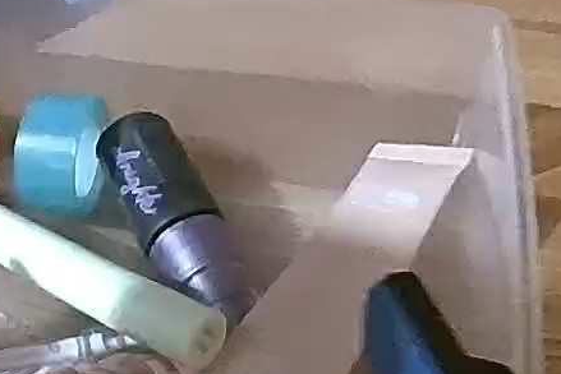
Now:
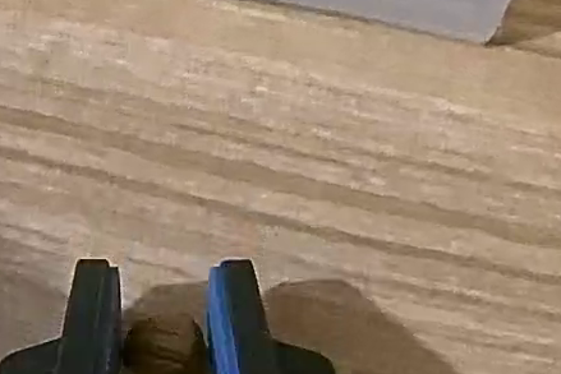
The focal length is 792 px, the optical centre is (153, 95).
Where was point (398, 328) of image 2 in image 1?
out of view
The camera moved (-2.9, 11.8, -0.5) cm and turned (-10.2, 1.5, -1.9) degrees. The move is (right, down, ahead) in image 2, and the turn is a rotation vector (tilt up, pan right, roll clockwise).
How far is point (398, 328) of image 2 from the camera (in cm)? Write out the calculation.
Match in image 1: out of view, so can't triangulate
Depth by eye ~ 12.8 cm
